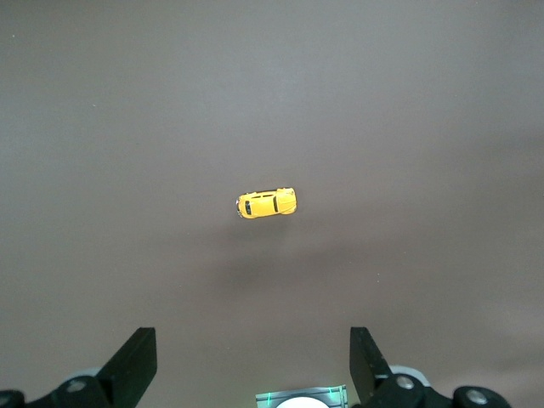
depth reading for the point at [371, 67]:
569 millimetres
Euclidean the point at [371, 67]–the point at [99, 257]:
621 millimetres
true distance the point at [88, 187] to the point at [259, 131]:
338 millimetres
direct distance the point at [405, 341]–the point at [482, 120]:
455 millimetres
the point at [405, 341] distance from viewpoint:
678 millimetres
